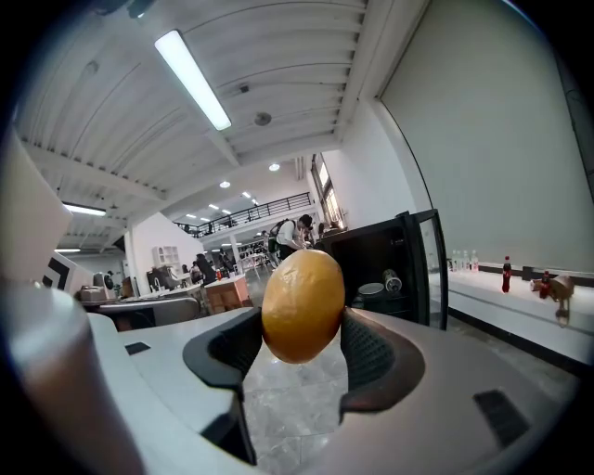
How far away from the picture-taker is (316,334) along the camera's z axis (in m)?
0.080

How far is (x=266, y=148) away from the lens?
2483mm

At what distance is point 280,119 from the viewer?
1.891 meters

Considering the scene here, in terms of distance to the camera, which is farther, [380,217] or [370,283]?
[380,217]

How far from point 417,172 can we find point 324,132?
81.35 inches

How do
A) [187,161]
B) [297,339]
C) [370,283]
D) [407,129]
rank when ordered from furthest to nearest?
[187,161] → [407,129] → [370,283] → [297,339]

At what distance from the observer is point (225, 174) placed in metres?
2.494

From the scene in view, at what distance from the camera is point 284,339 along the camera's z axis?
78 millimetres

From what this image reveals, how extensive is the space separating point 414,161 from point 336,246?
5.288ft

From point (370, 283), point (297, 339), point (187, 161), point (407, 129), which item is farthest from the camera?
point (187, 161)

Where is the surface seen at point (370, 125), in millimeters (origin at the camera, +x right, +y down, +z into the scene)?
(977, -1567, 1523)

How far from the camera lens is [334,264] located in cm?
9.9

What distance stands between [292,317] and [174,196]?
382.7 centimetres

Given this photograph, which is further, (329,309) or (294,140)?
(294,140)

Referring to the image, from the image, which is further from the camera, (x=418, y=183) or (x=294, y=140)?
(x=294, y=140)

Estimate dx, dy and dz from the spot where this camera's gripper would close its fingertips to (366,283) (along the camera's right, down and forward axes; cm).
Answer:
(44.0, 24.1, 75.0)

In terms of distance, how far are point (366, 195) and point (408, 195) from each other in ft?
3.314

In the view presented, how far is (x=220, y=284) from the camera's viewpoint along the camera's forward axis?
6.839ft

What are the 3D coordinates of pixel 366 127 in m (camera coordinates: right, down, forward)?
(0.960, -1.622, 1.631)

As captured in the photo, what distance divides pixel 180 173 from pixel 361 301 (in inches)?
138.20

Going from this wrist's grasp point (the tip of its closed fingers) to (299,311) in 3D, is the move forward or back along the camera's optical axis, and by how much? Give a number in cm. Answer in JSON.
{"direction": "back", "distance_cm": 3.0}

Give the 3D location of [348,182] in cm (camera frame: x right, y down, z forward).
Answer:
(104.4, -122.1, 284.1)

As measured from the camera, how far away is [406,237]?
0.526 metres

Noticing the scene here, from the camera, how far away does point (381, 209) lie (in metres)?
1.937

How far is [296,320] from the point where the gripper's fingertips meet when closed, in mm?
30

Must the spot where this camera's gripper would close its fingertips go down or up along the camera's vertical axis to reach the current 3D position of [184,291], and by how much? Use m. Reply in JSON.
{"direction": "down", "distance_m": 1.044}

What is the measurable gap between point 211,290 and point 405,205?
10.159ft
